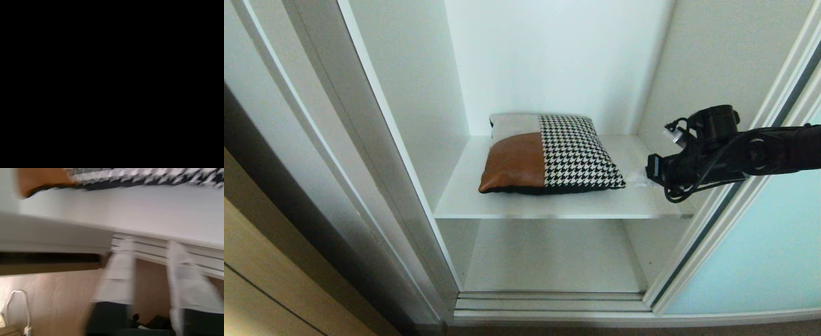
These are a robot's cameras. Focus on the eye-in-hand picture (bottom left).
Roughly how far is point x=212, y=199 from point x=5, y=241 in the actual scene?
0.590m
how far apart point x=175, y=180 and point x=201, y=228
0.074m
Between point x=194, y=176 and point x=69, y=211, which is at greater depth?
point x=69, y=211
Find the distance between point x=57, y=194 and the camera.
0.429m
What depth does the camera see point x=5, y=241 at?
0.588m
